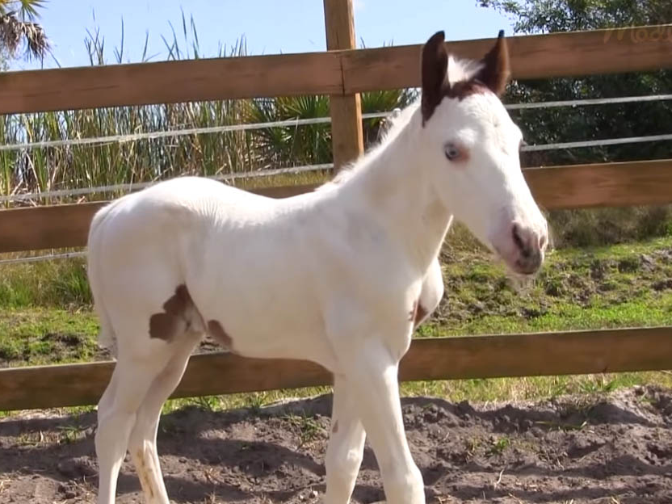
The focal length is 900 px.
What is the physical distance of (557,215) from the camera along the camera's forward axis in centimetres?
798

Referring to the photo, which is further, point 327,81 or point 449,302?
point 449,302

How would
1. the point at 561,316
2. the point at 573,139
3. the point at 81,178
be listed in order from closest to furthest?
the point at 561,316
the point at 81,178
the point at 573,139

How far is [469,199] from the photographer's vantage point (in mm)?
2609

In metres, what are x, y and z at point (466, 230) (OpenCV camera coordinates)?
(0.99, -0.16, 6.93)

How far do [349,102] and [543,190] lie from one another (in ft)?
3.13

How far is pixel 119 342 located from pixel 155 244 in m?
0.39

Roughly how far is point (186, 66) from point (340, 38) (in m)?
0.73

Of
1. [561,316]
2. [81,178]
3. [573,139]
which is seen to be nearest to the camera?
[561,316]

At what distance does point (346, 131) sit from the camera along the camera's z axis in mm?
4121

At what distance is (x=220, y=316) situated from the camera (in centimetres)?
307

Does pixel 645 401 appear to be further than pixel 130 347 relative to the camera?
Yes

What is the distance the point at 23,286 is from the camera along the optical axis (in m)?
7.02

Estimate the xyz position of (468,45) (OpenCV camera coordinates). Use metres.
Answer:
(0.60, -0.93, 4.10)

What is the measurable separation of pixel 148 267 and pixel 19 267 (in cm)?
438

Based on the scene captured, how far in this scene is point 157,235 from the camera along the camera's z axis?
316 centimetres

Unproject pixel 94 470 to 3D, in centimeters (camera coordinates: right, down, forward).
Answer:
(-106, 95, 391)

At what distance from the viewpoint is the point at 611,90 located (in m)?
10.8

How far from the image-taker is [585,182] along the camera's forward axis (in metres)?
4.07

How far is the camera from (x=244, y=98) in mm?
4067

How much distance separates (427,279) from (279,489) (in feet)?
4.38

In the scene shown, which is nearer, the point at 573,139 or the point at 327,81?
the point at 327,81

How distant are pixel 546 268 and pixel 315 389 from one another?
293 cm
